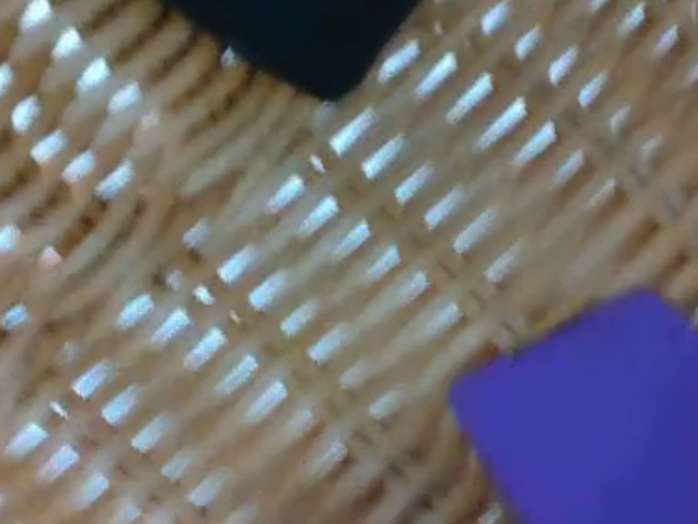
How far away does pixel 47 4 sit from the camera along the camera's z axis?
143mm

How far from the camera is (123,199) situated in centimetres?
15.4

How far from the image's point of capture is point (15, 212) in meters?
0.15

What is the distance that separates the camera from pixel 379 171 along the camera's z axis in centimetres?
15.9

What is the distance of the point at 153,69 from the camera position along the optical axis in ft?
0.49

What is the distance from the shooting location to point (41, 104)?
0.15 meters

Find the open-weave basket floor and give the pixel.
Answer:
(108,368)

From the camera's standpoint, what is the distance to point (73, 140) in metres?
0.15

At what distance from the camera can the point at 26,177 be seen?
5.95 inches
